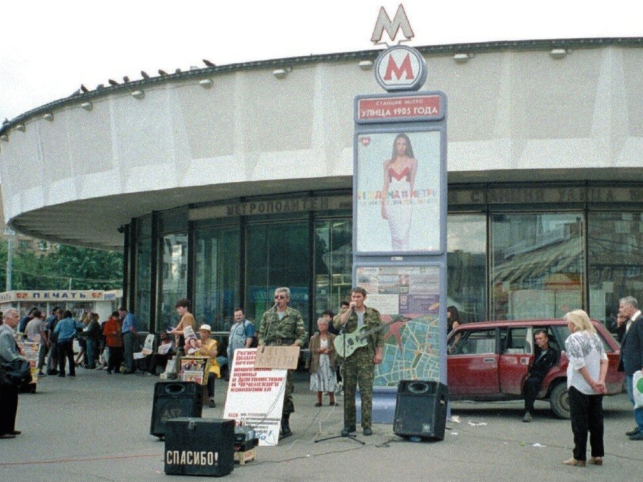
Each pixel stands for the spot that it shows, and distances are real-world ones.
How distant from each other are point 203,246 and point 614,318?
11.3 meters

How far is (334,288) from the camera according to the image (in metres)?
22.9

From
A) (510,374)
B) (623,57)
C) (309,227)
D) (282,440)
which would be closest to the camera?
(282,440)

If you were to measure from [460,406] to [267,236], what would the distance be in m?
9.46

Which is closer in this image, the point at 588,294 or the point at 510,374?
the point at 510,374

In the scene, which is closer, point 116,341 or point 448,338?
point 448,338

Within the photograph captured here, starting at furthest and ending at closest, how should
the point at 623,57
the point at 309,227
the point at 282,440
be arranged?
the point at 309,227 > the point at 623,57 > the point at 282,440

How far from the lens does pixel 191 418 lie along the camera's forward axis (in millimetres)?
8825

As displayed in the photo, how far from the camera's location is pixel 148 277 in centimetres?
2861

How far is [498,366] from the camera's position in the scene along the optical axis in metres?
14.4

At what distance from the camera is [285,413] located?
1173 centimetres

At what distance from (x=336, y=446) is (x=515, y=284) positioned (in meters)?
11.7

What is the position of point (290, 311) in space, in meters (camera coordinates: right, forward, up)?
(-0.41, 11.90, -0.93)

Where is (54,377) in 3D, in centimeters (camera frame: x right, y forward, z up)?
(-718, 2408, -367)

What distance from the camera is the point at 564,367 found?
549 inches

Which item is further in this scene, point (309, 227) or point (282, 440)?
point (309, 227)

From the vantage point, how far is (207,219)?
25.5 metres

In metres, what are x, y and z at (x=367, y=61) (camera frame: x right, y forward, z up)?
(0.99, 19.50, 3.90)

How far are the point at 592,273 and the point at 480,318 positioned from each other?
2820 millimetres

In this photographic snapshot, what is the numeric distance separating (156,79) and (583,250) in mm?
11037

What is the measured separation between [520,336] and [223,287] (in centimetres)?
1203

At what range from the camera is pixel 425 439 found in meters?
11.2

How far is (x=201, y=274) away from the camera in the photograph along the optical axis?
84.7 feet
